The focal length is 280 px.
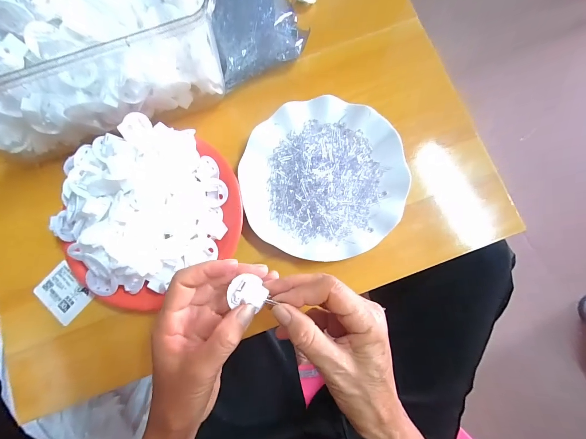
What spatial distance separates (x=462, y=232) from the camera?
1.220 feet

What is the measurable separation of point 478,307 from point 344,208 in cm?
25.7

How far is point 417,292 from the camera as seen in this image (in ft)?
1.48

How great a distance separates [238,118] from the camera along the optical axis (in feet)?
1.19

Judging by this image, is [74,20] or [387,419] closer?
[387,419]

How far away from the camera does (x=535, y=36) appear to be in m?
1.18

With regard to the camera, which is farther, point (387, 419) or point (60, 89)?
point (60, 89)

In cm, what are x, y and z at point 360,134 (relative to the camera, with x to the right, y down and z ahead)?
(7.9, -9.8, 32.7)

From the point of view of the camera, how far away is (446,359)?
0.41 m

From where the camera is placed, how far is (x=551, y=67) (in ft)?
3.75

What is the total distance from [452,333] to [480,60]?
1.55 metres

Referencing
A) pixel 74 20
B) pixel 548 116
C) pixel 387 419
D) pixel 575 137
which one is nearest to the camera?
pixel 387 419

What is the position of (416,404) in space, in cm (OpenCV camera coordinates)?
(18.1, 27.1, 41.2)

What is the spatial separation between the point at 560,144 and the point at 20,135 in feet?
4.83

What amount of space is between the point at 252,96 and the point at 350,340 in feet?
0.99

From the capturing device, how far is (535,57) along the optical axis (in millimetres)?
1191

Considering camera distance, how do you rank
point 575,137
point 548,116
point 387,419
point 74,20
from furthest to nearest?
point 548,116, point 575,137, point 74,20, point 387,419

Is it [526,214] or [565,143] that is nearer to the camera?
[565,143]

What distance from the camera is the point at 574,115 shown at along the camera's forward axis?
99.7 centimetres

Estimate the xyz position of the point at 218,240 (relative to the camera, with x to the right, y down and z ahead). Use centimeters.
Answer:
(-8.1, 2.3, 30.7)

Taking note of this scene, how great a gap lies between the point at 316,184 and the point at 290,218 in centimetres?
4.6

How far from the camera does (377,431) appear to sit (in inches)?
7.83

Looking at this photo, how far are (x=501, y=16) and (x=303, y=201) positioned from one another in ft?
5.19
